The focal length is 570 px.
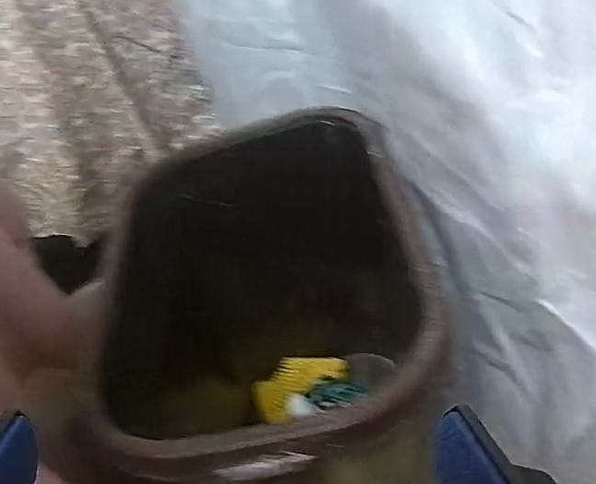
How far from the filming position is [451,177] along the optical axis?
31.1 centimetres

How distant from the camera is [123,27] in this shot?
814 mm

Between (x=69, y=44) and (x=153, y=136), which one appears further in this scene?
(x=153, y=136)

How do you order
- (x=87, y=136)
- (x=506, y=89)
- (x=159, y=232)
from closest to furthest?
1. (x=506, y=89)
2. (x=159, y=232)
3. (x=87, y=136)

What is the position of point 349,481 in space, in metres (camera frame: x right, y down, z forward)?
(0.031, 0.133, 0.297)

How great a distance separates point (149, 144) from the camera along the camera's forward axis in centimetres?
90.1

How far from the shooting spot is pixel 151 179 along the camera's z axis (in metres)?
0.454

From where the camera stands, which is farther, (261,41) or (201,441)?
(261,41)

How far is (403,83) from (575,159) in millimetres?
126

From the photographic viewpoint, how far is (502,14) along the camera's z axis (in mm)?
229

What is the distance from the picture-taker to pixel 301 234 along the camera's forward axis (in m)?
0.518

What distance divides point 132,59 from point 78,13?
0.118m

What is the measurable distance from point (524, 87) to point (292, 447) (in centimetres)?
19.0

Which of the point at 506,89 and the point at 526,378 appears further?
the point at 526,378

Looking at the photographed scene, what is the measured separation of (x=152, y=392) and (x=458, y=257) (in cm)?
22.2

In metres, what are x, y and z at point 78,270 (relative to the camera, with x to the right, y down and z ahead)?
(-0.408, 0.052, 1.007)

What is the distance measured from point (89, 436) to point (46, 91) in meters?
0.655

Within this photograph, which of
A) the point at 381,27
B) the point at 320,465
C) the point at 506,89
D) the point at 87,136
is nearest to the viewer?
the point at 506,89

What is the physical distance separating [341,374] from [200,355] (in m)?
0.181

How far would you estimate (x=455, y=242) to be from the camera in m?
0.338

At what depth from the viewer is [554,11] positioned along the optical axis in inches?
8.08

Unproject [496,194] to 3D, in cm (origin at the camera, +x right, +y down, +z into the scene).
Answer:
(10.0, -2.4, 27.4)

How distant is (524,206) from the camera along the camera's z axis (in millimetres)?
255
